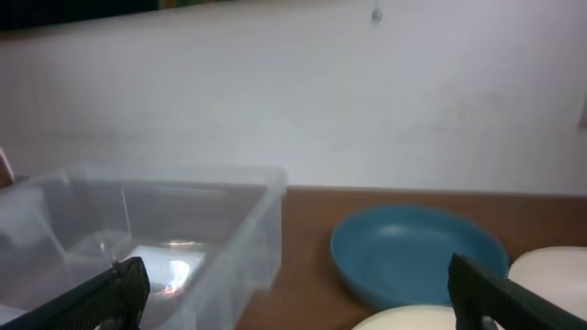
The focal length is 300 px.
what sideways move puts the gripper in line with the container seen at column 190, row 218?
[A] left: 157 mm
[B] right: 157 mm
A

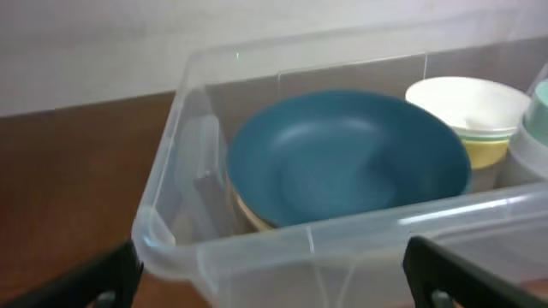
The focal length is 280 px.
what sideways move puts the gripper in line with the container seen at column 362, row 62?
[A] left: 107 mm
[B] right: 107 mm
B

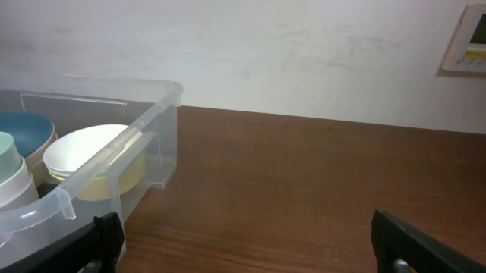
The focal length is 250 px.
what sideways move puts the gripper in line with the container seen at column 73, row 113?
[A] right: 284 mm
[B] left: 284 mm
B

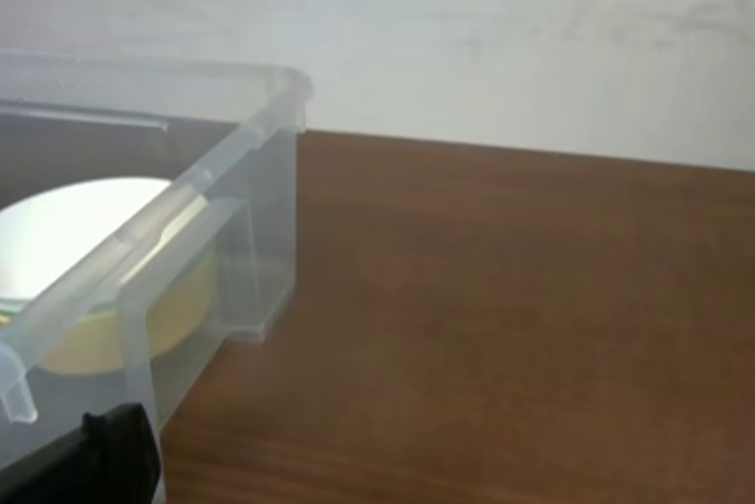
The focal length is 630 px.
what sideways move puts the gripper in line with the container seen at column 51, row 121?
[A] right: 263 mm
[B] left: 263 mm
B

